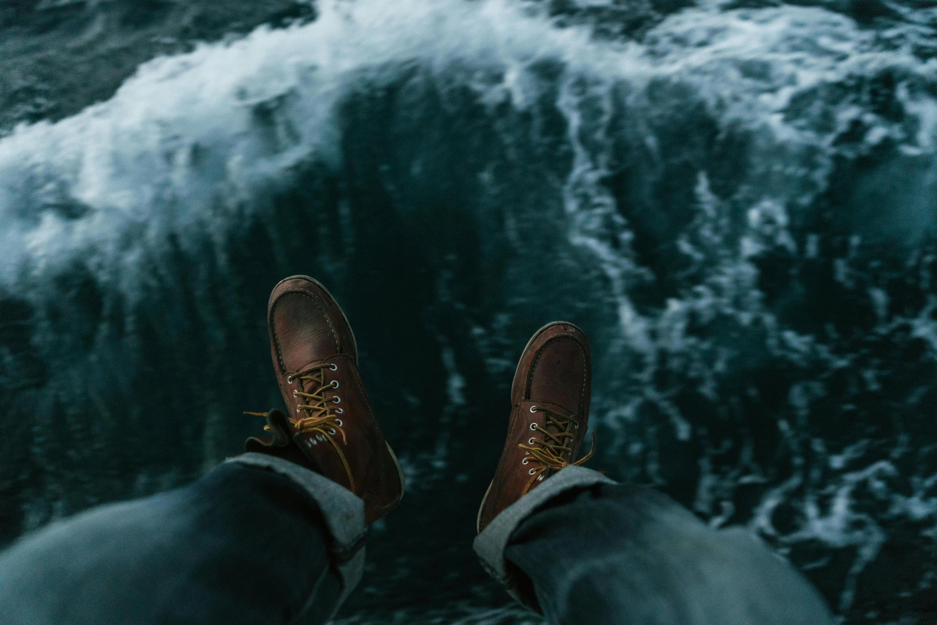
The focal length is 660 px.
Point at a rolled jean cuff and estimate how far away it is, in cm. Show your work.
Position in the image: (333, 513)
Edges: (254, 452), (363, 572)
Size in pixels = sqrt((363 - 254)^2 + (572 - 452)^2) = 162 px
True size: about 13.7 cm
Depth = focal length * true size / size in pixels = 660 * 13.7 / 162 = 55.8 cm
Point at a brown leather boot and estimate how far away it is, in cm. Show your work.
Position in the image: (326, 397)
Edges: (283, 281), (373, 521)
Size in pixels = sqrt((373 - 283)^2 + (521 - 281)^2) = 256 px
True size: about 29.2 cm
Depth = focal length * true size / size in pixels = 660 * 29.2 / 256 = 75.3 cm
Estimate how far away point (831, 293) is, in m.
0.80
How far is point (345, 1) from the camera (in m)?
0.86
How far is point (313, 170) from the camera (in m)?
0.83
